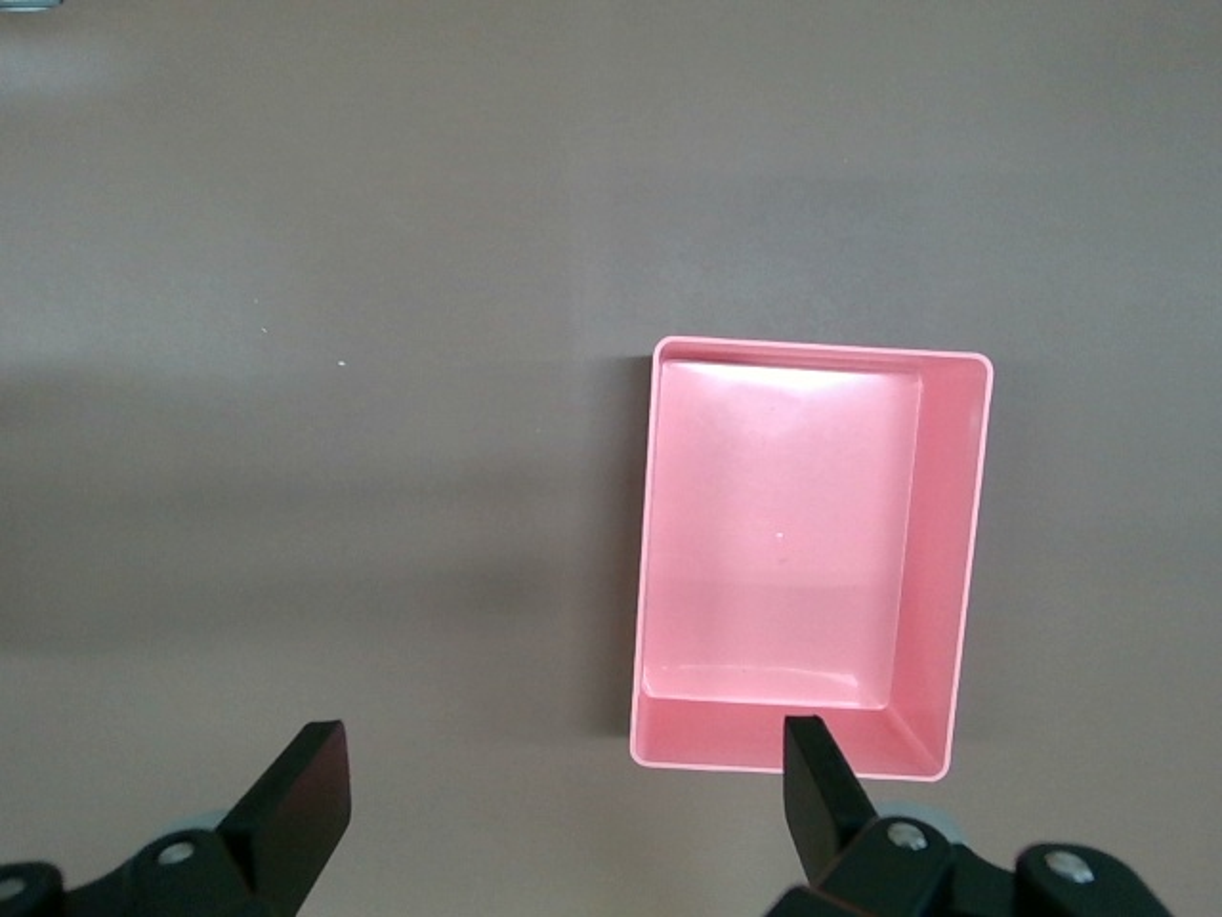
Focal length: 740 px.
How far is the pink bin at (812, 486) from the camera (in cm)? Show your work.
Actual size: about 25.6 cm
Edges: (642, 549), (968, 569)
Size in the image = sqrt((968 - 642)^2 + (569 - 549)^2) = 327 px
Distance = focal length * actual size / size in the image = 740 * 25.6 / 327 = 57.9 cm
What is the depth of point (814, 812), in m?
0.125
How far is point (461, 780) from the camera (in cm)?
66.5
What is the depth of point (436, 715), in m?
0.658
